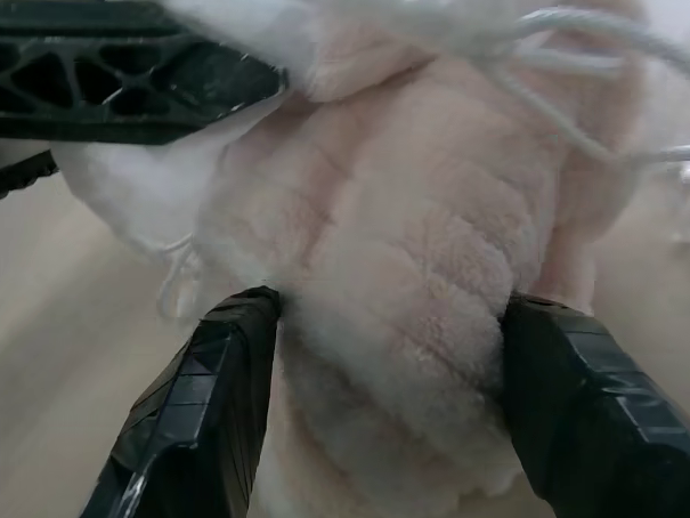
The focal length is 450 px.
Relative to the camera, the spot at column 333, row 475 sits at a depth of 9.2cm.
Measured from the camera, the towel at pixel column 396, row 274 is 7.7cm away.
The spot at column 107, row 46 appears at a camera distance of 8.1cm.
The spot at column 352, row 42 lies at roughly 8.2cm from the camera.
Seen from the camera, the spot at column 203, row 184 lies at a depth of 10.9cm.
The estimated depth of the spot at column 399, row 256 from the camera is 7.9cm.
The estimated depth of the spot at column 338, row 72 from the camera is 8.5cm.
